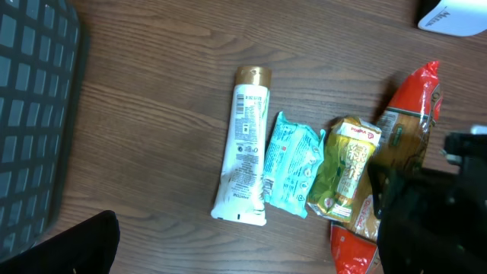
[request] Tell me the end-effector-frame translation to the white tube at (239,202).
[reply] 7 mm to the left; 151 mm down; 189 mm forward
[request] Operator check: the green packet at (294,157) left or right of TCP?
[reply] Right
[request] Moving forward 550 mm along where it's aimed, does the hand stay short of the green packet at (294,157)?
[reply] No
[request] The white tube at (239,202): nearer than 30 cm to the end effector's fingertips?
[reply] Yes
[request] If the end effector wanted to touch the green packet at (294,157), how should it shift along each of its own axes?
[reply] 70 mm to the right; 102 mm down; 223 mm forward
